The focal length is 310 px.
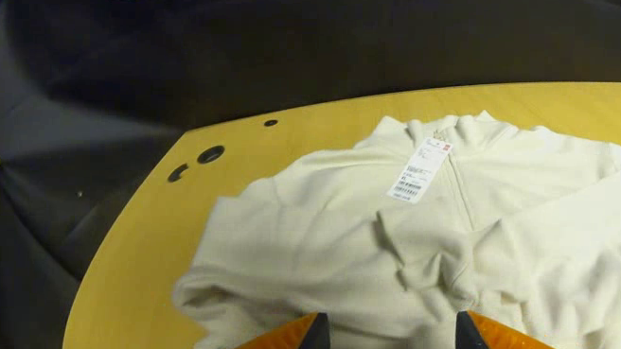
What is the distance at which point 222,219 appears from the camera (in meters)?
0.315

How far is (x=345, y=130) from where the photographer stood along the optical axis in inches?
18.12

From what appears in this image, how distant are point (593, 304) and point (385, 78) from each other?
0.488 metres

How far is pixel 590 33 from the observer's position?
319 mm

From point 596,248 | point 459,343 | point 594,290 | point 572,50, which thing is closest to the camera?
point 459,343

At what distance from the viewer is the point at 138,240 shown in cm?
38.4

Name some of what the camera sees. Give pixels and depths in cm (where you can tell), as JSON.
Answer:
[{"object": "bench", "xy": [129, 292]}, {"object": "garment", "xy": [470, 263], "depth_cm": 17.0}]

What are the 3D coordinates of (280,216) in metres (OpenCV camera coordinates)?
(-0.032, 0.048, 0.312)

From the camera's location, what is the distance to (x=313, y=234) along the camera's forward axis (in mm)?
282

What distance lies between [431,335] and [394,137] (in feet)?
0.996

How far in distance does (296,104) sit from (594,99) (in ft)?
1.888

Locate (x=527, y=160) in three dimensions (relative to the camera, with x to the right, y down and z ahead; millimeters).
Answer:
(246, -21, 282)

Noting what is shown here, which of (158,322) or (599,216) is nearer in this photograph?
(599,216)

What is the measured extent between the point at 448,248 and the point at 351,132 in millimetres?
297

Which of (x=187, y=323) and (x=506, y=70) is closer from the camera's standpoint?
(x=187, y=323)

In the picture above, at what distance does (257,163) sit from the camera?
1.493ft

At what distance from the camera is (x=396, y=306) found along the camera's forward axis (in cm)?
18.4

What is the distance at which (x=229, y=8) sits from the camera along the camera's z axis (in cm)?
40.0
